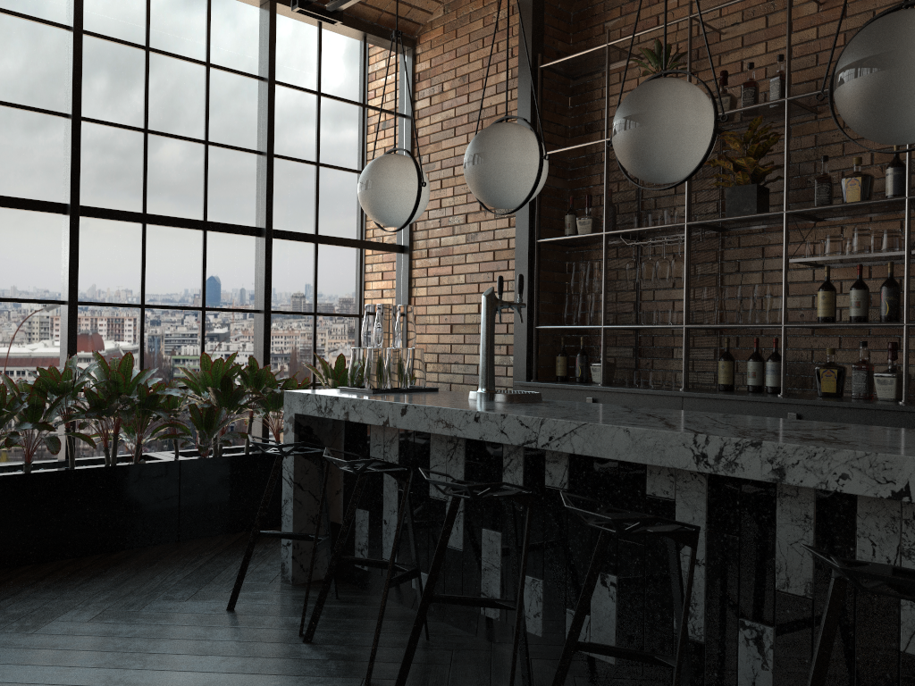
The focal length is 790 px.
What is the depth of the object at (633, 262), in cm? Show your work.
Endpoints: (634, 241), (632, 284)
Real span ≈ 25.7 cm
Apparent span = sqrt((634 - 632)^2 + (284 - 241)^2) = 43 px
Distance from the camera = focal length * real span / apparent span = 790 * 25.7 / 43 = 472.2 cm
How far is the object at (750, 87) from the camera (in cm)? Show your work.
Endpoints: (749, 62), (749, 118)
Real span ≈ 30.8 cm
Apparent span = 118 - 62 = 56 px
Distance from the camera = focal length * real span / apparent span = 790 * 30.8 / 56 = 434.5 cm
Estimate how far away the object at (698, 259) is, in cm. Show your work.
Endpoints: (700, 233), (694, 281)
Real span ≈ 28.2 cm
Apparent span = sqrt((700 - 694)^2 + (281 - 233)^2) = 48 px
Distance from the camera = focal length * real span / apparent span = 790 * 28.2 / 48 = 464.1 cm
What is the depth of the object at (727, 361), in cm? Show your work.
Endpoints: (726, 337), (726, 392)
Real span ≈ 30.3 cm
Apparent span = 392 - 337 = 55 px
Distance from the camera = focal length * real span / apparent span = 790 * 30.3 / 55 = 435.2 cm
